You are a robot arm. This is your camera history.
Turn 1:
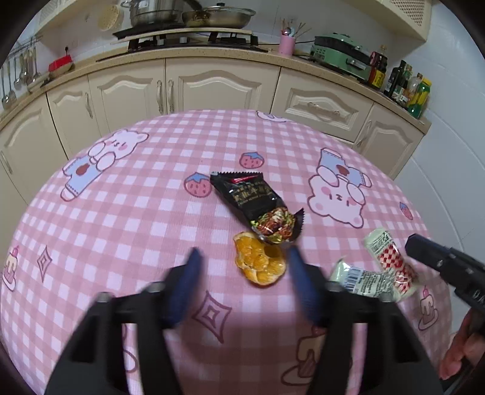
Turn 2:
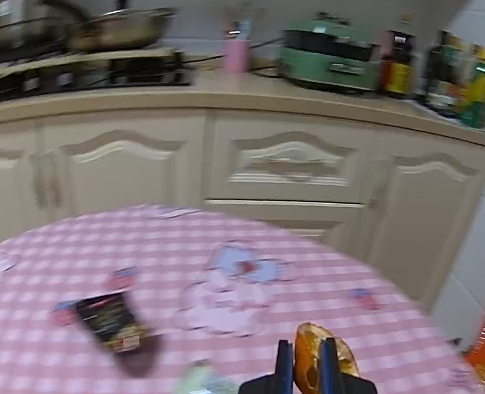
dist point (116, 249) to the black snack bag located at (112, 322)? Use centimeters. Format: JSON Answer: {"value_cm": 12.0}
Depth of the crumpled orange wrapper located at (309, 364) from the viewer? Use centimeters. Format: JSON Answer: {"value_cm": 10.8}
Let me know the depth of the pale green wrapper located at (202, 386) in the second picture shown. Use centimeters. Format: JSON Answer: {"value_cm": 22.0}
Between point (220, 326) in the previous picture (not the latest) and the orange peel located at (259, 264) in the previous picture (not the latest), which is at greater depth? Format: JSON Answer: {"value": "orange peel located at (259, 264) in the previous picture (not the latest)"}
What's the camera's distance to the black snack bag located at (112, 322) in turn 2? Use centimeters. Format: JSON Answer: {"value_cm": 25.3}
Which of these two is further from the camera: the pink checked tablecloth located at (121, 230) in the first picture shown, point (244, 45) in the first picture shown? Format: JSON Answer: {"value": "point (244, 45) in the first picture shown"}
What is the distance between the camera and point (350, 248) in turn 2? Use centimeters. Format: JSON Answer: {"value_cm": 96.7}
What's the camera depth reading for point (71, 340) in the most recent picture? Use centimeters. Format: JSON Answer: {"value_cm": 24.8}
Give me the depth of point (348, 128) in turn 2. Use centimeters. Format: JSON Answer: {"value_cm": 81.1}
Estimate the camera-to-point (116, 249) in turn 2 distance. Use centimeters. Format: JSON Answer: {"value_cm": 36.2}
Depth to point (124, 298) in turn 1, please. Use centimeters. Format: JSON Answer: {"value_cm": 6.5}
